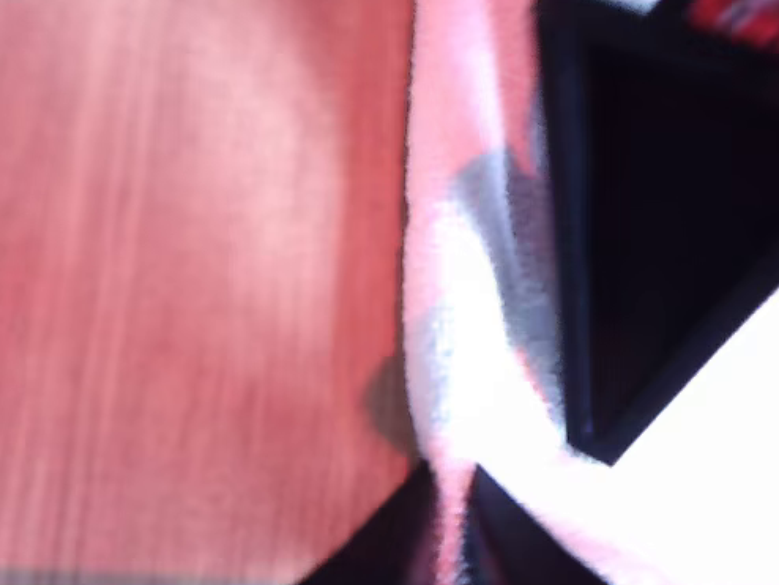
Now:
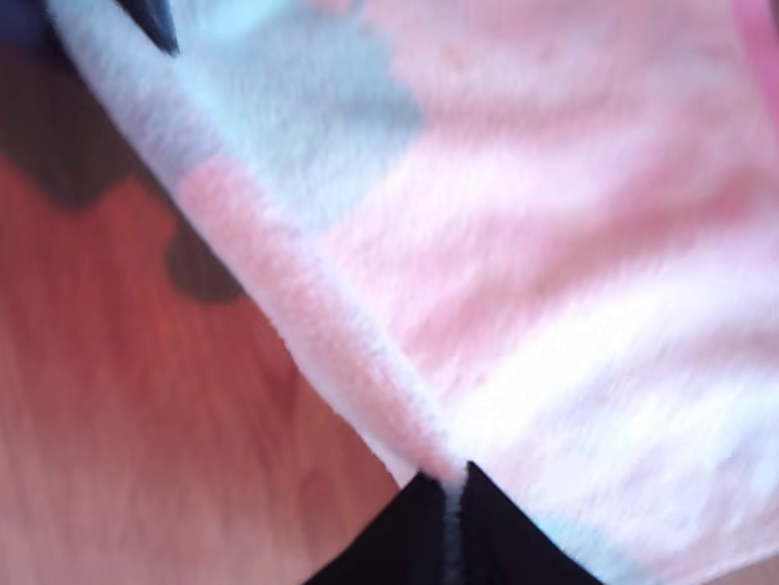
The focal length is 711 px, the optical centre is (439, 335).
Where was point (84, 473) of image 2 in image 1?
[196, 315]
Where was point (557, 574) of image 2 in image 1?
on the gripper
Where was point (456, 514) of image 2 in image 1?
on the gripper
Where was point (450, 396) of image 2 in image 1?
[703, 402]
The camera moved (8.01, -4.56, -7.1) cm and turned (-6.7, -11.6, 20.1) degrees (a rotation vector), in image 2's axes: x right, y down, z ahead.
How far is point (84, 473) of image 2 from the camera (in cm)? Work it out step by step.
Same point in image 1: (196, 315)
Lens distortion: small
Without the rotation = (196, 315) rotated by (6.7, 11.6, -20.1) degrees = (338, 293)
Shift in x = 338 − 84 = 254 px
Pixels from centre = 338 − 439 = -101 px
Depth = (focal length × move right − pixels from centre × move ahead) / shift = (711 × 8.01 − (-101) × (-7.1)) / 254 = (5695.11 − 717.1) / 254 = 4978.01 / 254 = 19.6 cm
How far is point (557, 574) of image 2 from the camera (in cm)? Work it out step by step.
Same point in image 1: it moves with the camera, so can't triangulate
Depth by eye ≈ 8.9 cm
